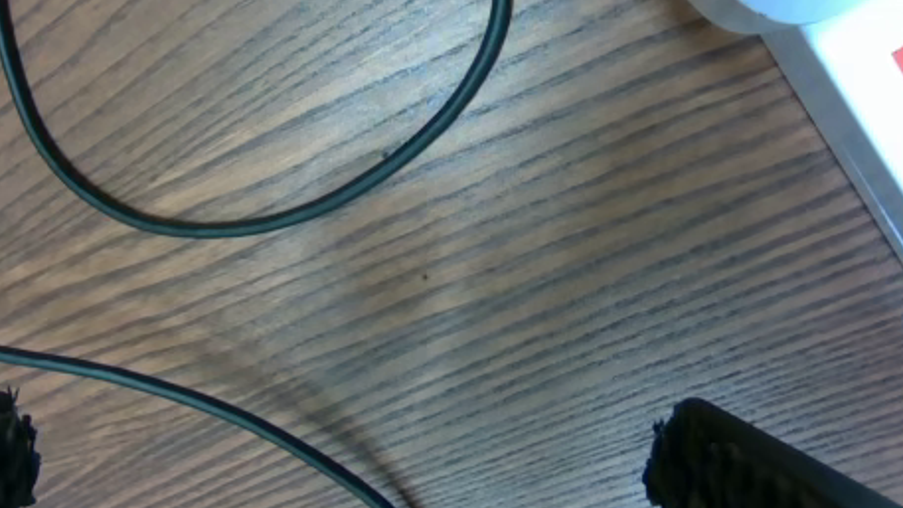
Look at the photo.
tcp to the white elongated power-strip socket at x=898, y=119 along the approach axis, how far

~5 centimetres.

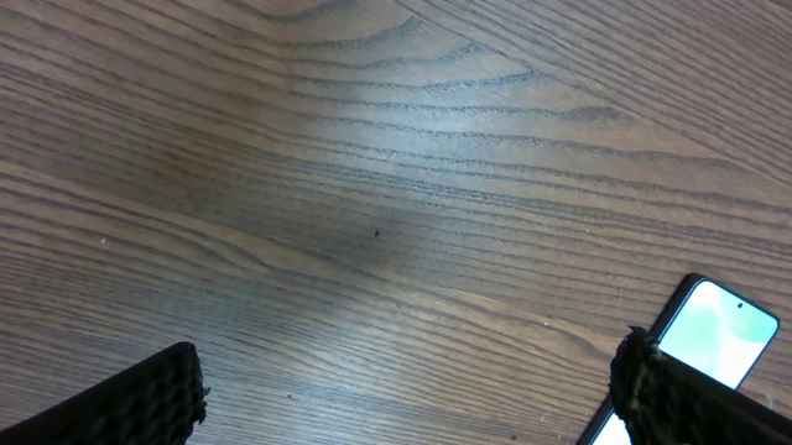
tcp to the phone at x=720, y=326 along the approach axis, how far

~12 centimetres.

